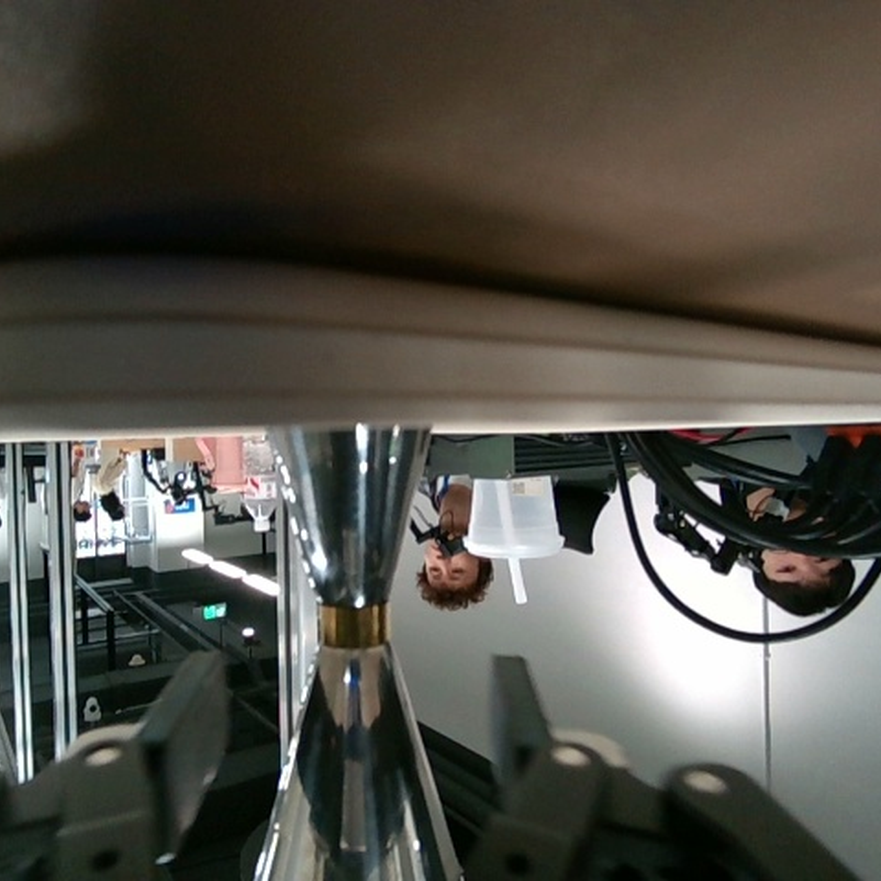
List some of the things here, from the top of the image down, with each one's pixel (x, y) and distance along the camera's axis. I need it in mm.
white plastic container: [514, 520], 822 mm
silver metal jigger: [358, 799], 108 mm

